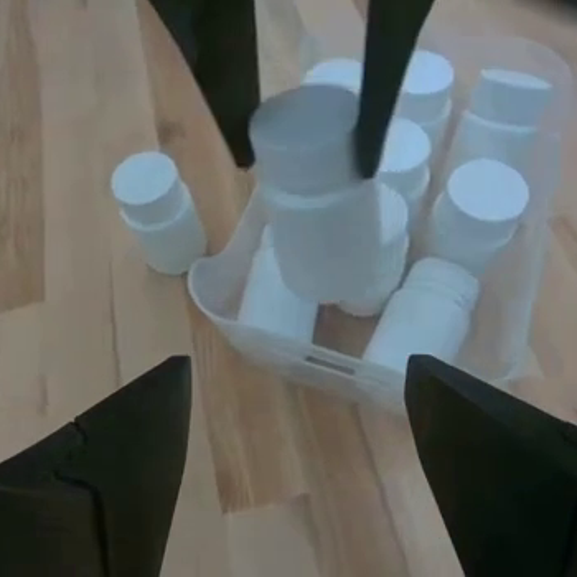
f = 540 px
How far must the jaws travel forward to reach the level of the bottle seen at x=150, y=190, in centimetres? Answer in a sentence. Answer: Along the tool axis, the bottle seen at x=150, y=190 sits beyond the tool tip by 17.8 cm.
For alignment with the bottle seen at x=150, y=190, what lateral step should the arm take, in centimetres? Answer in a sentence. Answer: Taken left-right from the claw, the bottle seen at x=150, y=190 is located 6.2 cm to the left.
In the gripper's own coordinates, how far up or down is the bottle seen at x=150, y=190 from its approach axis, in centimetres? Answer in a sentence. Answer: On the wrist cam picture, the bottle seen at x=150, y=190 is away from where the fingers aim, vertically, by 0.4 cm up.
